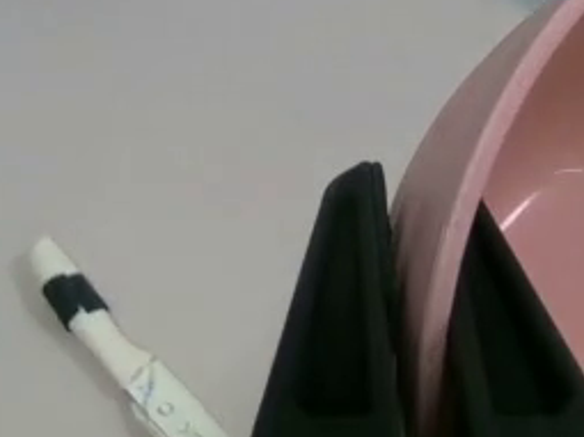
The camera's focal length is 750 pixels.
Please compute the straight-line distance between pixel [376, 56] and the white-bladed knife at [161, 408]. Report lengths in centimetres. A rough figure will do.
My estimate is 40 cm.

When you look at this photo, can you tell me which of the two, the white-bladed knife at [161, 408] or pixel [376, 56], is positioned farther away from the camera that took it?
The farther one is pixel [376, 56].

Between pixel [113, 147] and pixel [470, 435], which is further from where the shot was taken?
Pixel [113, 147], I'd say.

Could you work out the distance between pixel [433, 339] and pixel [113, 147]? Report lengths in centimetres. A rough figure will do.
~44 cm

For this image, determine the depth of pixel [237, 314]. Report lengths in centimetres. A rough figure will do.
Roughly 42 cm from the viewpoint.

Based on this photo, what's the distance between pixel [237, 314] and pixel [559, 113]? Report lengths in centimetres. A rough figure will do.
About 30 cm.

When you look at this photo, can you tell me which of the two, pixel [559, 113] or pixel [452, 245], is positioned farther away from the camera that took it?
Looks like pixel [559, 113].

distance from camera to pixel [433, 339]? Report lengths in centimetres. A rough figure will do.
About 8 cm.

